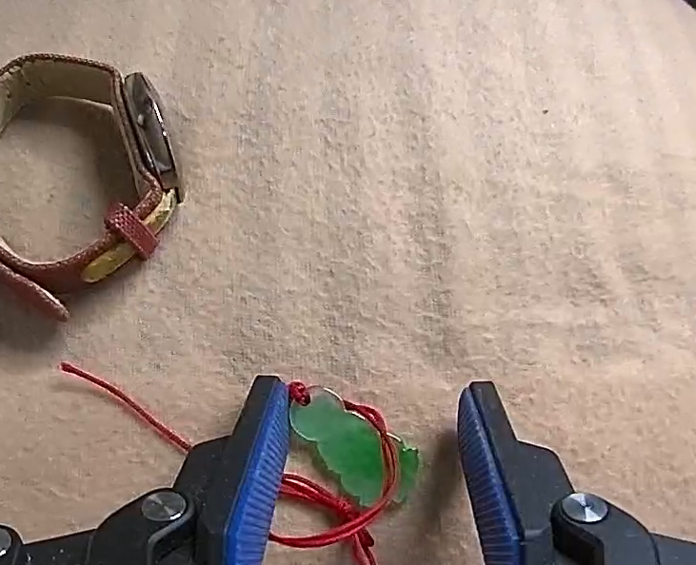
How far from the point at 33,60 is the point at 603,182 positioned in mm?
159

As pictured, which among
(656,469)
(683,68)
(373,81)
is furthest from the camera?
(683,68)

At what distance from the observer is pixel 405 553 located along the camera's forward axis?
4.65 inches

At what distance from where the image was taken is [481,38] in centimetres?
17.0

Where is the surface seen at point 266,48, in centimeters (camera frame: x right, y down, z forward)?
(-2.3, -6.5, 15.4)

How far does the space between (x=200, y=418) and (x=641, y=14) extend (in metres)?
0.212

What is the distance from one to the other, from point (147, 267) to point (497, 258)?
85 mm

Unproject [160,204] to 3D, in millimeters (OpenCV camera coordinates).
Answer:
(-40, -17, 121)

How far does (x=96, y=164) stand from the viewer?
0.134m

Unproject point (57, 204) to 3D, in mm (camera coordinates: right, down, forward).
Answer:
(-71, -18, 129)

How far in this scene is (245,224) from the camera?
5.39 inches

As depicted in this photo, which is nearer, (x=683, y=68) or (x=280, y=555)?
(x=280, y=555)

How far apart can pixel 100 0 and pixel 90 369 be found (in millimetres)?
109

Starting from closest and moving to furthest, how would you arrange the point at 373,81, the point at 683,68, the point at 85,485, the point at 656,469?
the point at 85,485
the point at 656,469
the point at 373,81
the point at 683,68

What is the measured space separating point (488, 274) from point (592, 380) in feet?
0.127

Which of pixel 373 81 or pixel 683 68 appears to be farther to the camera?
pixel 683 68

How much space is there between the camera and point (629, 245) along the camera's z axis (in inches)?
6.07

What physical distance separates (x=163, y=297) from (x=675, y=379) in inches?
5.31

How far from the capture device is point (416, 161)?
15.0 centimetres

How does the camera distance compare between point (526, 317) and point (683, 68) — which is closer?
point (526, 317)

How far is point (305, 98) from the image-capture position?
15.1 centimetres

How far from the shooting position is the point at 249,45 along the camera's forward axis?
0.154m

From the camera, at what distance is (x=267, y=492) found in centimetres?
9.8
